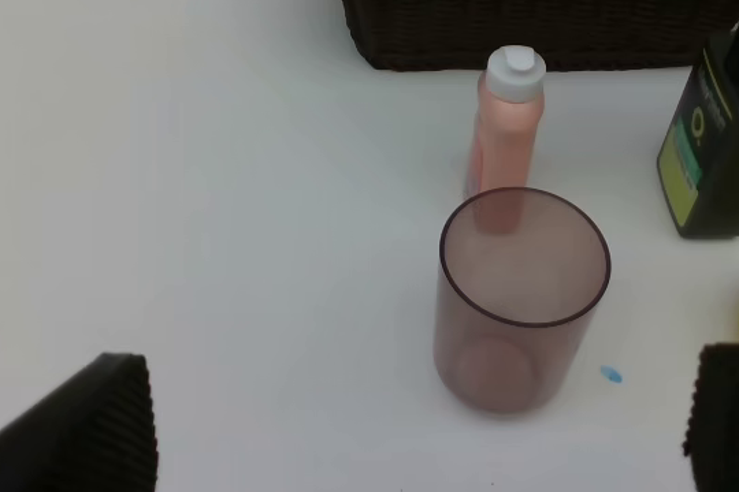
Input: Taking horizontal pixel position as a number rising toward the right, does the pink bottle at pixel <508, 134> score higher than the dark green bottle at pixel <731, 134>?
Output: no
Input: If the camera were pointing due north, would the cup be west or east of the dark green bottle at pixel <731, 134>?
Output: west
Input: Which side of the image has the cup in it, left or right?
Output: right
